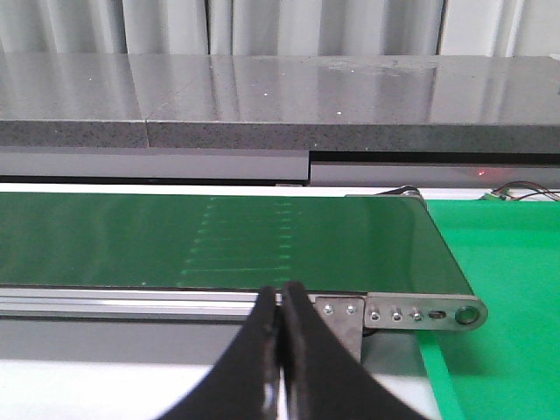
So how far is the spot at pixel column 135, row 19 from the spot at pixel column 477, row 163?
A. 195.0 cm
B. 135.3 cm
C. 93.9 cm
Answer: C
Quick one: depth of the spot at pixel column 365, row 54?
A. 113.6 cm
B. 172.2 cm
C. 74.9 cm
Answer: A
When you look at this photo, can you tell me which of the two, the spot at pixel column 531, row 320 or the spot at pixel column 135, row 19, is positioned farther away from the camera that took it?
A. the spot at pixel column 531, row 320
B. the spot at pixel column 135, row 19
Answer: B
Less than 100 cm between the lens and the spot at pixel column 477, row 163?
A. No
B. Yes
Answer: B
Can you tell how far the spot at pixel column 316, row 258 is from the camera?
A. 33.9 cm
B. 116.9 cm
C. 62.9 cm
D. 217.3 cm
Answer: A
